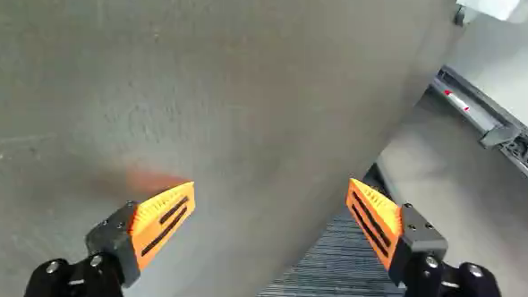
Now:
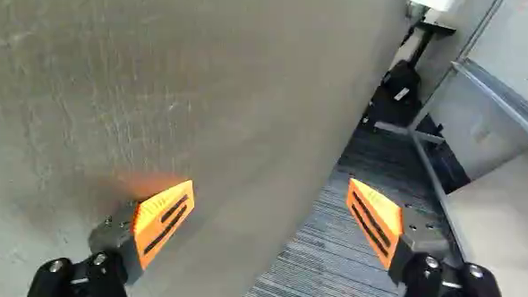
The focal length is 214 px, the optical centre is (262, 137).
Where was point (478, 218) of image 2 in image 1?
[393, 149]
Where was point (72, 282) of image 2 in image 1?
on the gripper
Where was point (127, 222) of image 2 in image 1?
moved
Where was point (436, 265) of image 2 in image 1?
on the gripper
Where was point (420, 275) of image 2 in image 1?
on the gripper
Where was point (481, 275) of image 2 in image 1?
on the gripper
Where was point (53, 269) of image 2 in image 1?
on the gripper
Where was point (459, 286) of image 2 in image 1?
on the gripper
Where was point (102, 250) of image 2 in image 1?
on the gripper
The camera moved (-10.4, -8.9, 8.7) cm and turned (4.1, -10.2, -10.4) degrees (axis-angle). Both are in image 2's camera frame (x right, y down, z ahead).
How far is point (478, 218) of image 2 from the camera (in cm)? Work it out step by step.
Match in image 1: (393, 149)
Lens distortion: too large to triangulate
Depth ≈ 106.3 cm
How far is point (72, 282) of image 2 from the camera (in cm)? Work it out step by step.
Match in image 1: it moves with the camera, so can't triangulate
Depth ≈ 9.9 cm
